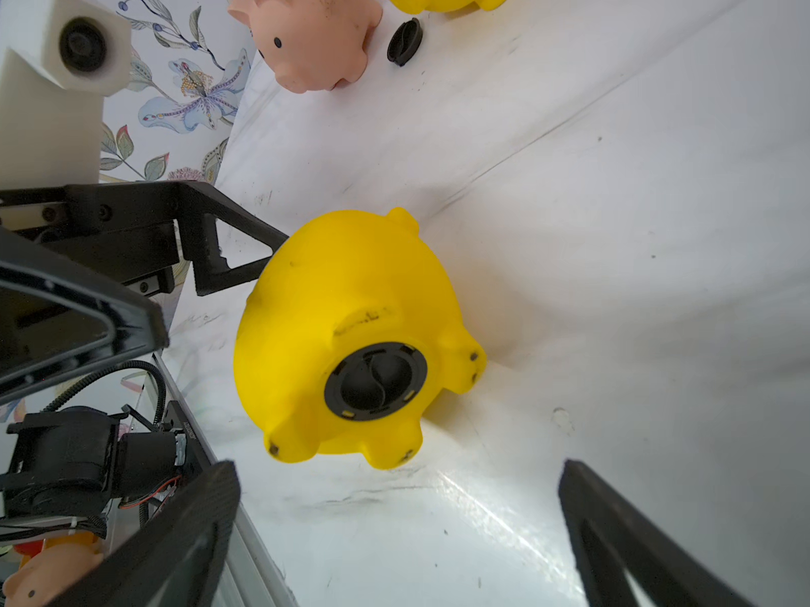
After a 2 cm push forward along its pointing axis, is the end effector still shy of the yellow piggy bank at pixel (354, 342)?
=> yes
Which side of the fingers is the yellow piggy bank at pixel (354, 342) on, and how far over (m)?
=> 0.016 to the left
